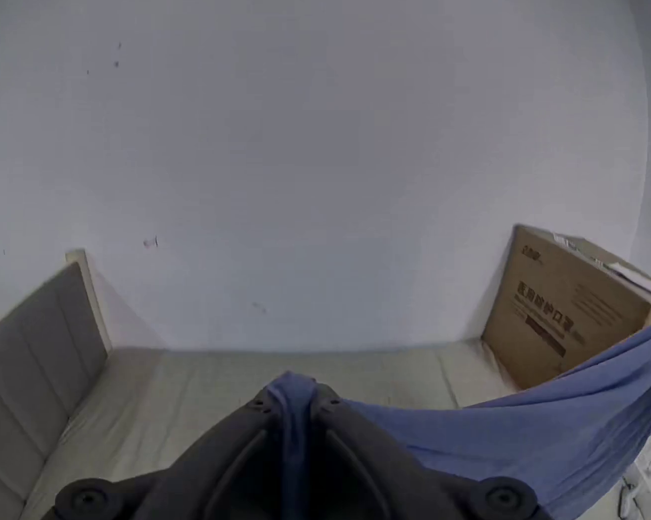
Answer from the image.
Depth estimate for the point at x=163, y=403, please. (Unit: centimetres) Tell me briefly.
About 64.7 centimeters.
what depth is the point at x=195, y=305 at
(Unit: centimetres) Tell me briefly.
Roughly 84.1 centimeters from the viewpoint.
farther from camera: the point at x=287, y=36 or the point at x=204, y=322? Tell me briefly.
That's the point at x=204, y=322.
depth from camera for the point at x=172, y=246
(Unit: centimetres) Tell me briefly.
Roughly 76.1 centimeters from the viewpoint.
